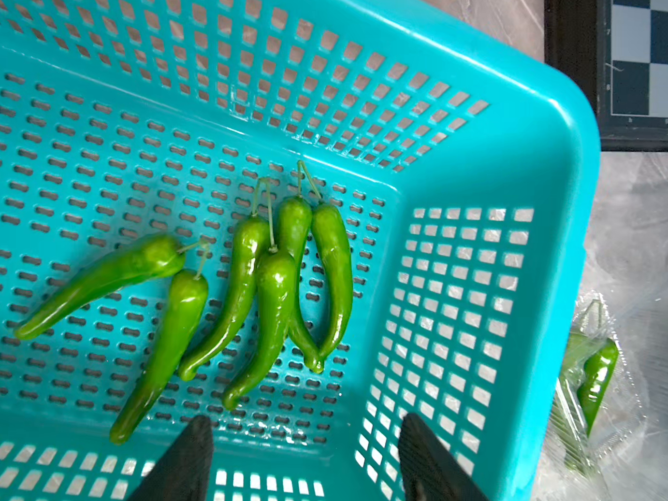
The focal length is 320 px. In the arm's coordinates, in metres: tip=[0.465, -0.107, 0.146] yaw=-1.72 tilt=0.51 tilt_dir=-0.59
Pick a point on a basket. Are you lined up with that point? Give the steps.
Basket: pixel (558, 204)
Spot straight below the gripper: (270, 338)
Offset right in the picture ≈ 0.118 m
Offset up in the picture ≈ 0.066 m
Picture right, in the arm's axes = (cos(yaw), sin(yaw)) = (cos(-1.72), sin(-1.72)) = (-0.149, -0.989)
Picture up, in the arm's axes = (-sin(yaw), cos(yaw)) = (0.989, -0.149)
Move = offset right * picture right + offset up * picture up = 0.118 * (-0.149, -0.989) + 0.066 * (0.989, -0.149) = (0.048, -0.127) m
Goal = tip + move = (0.465, -0.107) + (0.048, -0.127) = (0.513, -0.234) m
Length of the move = sqrt(0.048^2 + (-0.127)^2) = 0.136 m
Lined up (within 0.02 m)? 0.136 >= 0.02, so no
